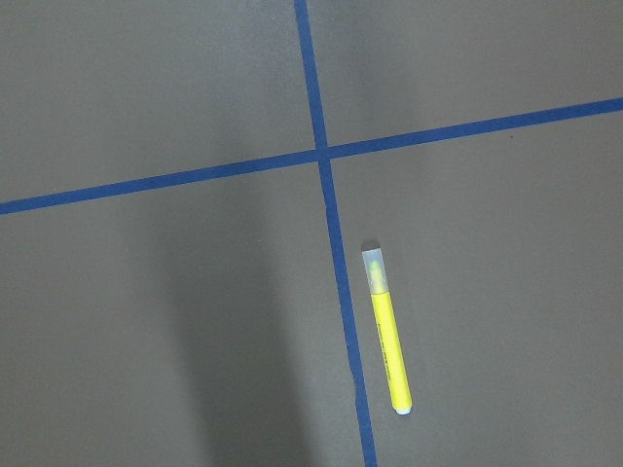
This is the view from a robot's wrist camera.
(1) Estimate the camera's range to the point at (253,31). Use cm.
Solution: 37.4 cm
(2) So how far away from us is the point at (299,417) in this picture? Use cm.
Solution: 37.5 cm
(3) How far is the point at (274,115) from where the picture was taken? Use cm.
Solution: 37.4 cm
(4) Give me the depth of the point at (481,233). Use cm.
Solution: 36.5 cm
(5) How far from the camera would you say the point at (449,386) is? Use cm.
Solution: 36.8 cm
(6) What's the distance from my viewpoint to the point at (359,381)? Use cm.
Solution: 37.2 cm
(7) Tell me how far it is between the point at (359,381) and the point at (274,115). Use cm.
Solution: 23.3 cm
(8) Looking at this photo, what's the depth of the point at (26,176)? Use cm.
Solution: 38.6 cm
